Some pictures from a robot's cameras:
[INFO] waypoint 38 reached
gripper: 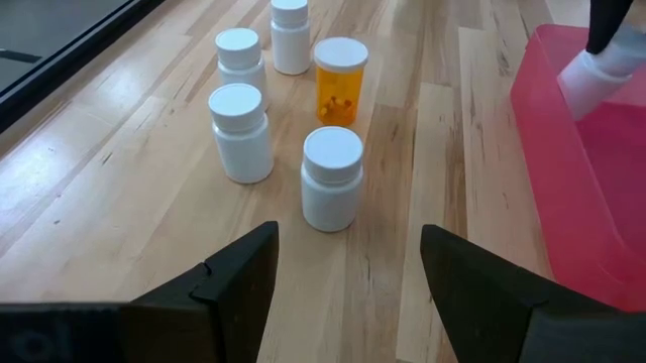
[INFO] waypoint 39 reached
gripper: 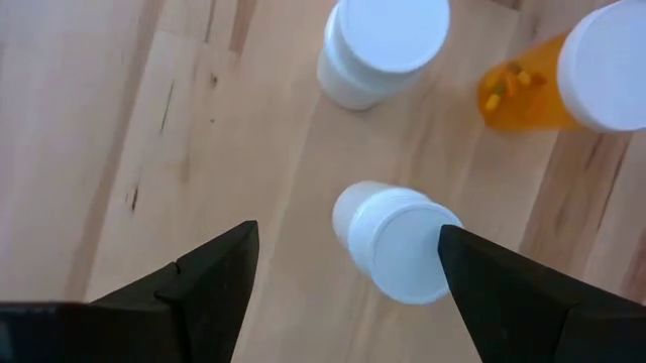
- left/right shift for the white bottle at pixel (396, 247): Right 0.013 m
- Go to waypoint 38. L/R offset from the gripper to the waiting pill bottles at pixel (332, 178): Left 0.006 m
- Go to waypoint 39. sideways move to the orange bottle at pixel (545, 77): Right 0.074 m
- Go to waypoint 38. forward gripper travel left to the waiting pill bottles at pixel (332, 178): 0.084 m
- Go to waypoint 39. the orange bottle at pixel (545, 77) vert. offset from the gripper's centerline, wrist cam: Up 0.052 m
